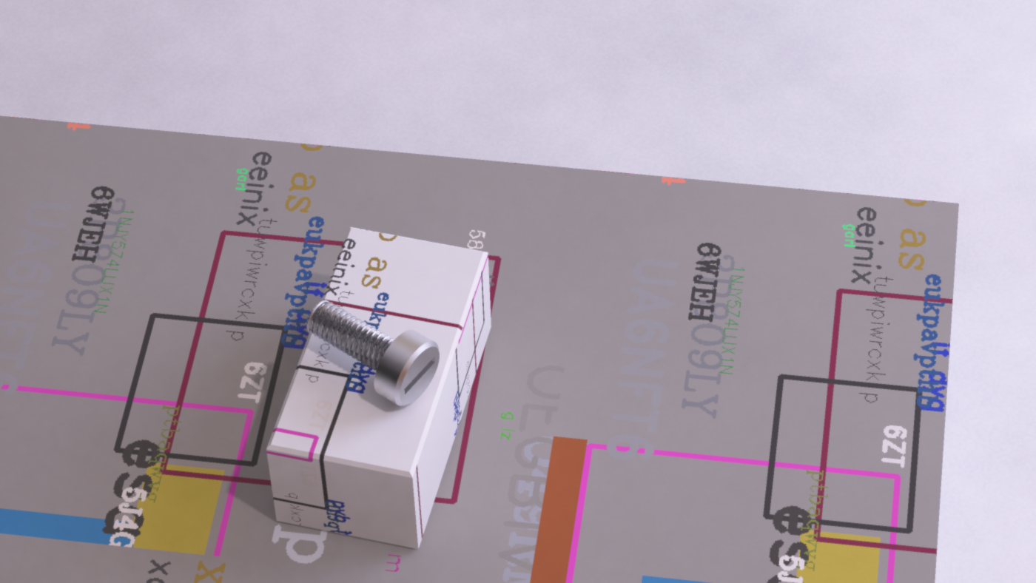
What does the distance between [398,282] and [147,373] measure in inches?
2.51

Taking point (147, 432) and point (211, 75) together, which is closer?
point (147, 432)

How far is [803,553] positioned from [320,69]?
0.206m

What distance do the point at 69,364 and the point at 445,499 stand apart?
0.305 ft

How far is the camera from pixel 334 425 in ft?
2.091

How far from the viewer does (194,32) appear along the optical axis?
31.12 inches

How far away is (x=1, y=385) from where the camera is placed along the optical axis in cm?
68.1

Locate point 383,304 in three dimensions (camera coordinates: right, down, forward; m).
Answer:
(-0.029, 0.003, 0.657)

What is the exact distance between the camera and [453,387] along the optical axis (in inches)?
25.81

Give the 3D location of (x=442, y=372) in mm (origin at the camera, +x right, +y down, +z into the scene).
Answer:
(-16, 17, 645)

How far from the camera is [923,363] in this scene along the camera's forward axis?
2.229ft

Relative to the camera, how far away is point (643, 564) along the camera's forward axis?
648mm

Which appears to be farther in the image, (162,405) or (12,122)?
(12,122)

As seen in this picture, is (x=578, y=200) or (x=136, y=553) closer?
(x=136, y=553)

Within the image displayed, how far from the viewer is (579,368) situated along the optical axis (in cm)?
68.1

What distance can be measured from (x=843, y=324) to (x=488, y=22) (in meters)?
0.152

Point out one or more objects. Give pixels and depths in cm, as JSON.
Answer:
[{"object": "bolt", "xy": [380, 353], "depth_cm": 63.6}]

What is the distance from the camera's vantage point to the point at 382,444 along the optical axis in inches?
24.97
